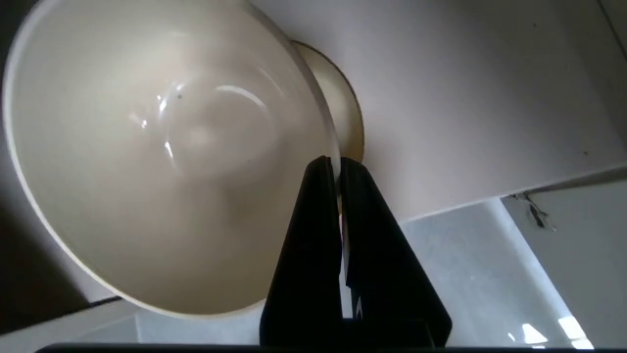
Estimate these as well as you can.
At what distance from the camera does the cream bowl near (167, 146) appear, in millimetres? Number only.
184
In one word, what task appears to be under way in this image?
Grasping
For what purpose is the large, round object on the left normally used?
Holding or serving food
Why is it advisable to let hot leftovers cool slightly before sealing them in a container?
Doing so lets steam escape and reduces condensation inside the container.
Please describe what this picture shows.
A black gripper is holding the rim of a large, glossy cream bowl, with a smaller rounded item partly hidden behind it on a pale surface.
